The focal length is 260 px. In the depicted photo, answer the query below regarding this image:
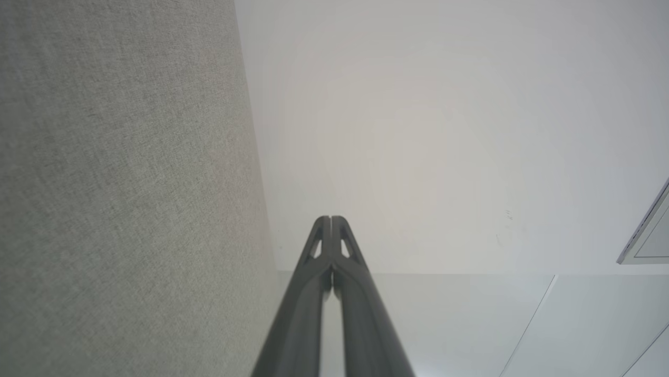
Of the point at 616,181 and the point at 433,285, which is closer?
the point at 616,181

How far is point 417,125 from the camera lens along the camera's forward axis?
602 millimetres

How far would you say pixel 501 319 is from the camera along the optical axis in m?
0.898

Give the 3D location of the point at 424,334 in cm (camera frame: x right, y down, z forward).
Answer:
(32.3, 52.3, 93.9)

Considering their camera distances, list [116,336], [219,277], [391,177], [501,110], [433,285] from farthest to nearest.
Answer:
[433,285]
[391,177]
[501,110]
[219,277]
[116,336]

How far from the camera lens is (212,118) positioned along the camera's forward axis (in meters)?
0.258

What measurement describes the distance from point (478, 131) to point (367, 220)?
0.369 metres

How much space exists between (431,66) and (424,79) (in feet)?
0.092

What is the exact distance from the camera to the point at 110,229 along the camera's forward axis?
0.148 metres

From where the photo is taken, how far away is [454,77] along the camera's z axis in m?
0.514

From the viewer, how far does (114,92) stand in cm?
14.8

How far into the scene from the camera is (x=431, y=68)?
0.515 meters

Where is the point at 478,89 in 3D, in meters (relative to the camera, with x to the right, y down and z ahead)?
(0.294, -0.202, 0.517)

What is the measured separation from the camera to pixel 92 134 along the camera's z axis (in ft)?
0.447

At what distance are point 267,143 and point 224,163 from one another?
40.2cm

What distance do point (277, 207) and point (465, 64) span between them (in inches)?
23.14

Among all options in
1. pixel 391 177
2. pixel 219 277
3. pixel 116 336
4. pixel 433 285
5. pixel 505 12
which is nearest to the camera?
pixel 116 336

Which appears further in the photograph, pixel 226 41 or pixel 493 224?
pixel 493 224

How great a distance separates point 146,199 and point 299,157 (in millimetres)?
519

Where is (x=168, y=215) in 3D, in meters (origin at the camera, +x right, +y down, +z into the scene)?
(-0.125, 0.020, 0.195)

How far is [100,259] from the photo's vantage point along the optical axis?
142 millimetres

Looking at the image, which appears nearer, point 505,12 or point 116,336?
point 116,336

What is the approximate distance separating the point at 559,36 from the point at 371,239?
626mm
